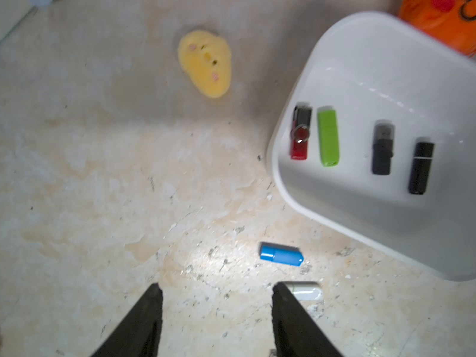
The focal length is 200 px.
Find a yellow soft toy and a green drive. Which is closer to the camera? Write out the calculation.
Yellow soft toy: pixel (205, 64), depth ~ 19.6 cm
Green drive: pixel (328, 137), depth ~ 22.4 cm
Compare the depths: 19.6 < 22.4
Closer: yellow soft toy
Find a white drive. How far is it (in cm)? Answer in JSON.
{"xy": [309, 290], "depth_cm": 25.1}
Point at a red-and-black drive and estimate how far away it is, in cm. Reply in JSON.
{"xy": [299, 135], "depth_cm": 22.4}
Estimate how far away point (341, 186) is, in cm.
24.1
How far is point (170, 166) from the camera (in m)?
0.236
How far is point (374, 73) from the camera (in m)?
0.216
